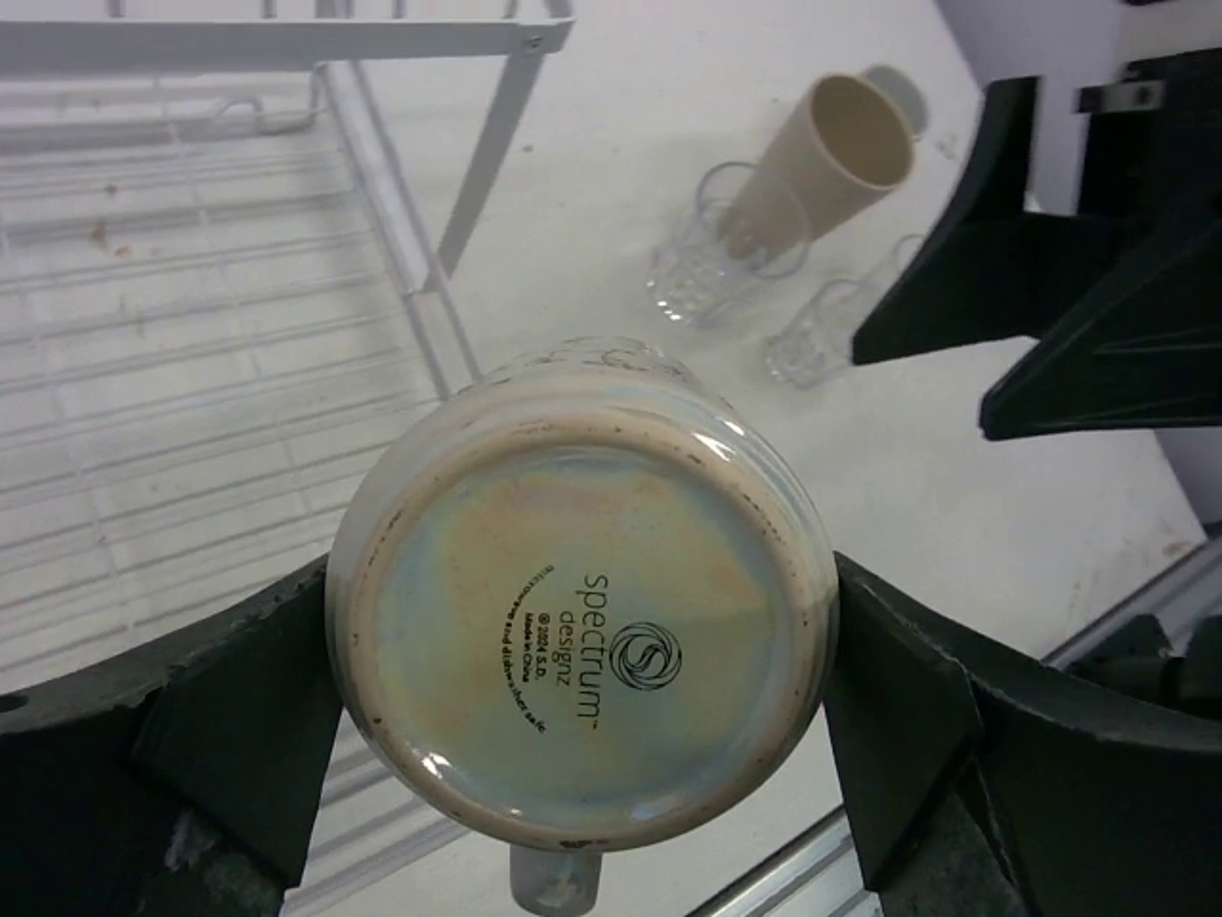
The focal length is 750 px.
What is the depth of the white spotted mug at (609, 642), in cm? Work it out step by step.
Physical size ≈ 8.1 cm
Opposite edges: (423, 419), (740, 799)
Size in the image = √((740 − 423)² + (799 − 419)²) = 495 px
Depth = focal length × physical size / size in the image = 750 × 8.1 / 495 = 12.3 cm
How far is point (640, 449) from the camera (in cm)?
11.0
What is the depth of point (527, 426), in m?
0.109
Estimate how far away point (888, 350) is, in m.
0.303
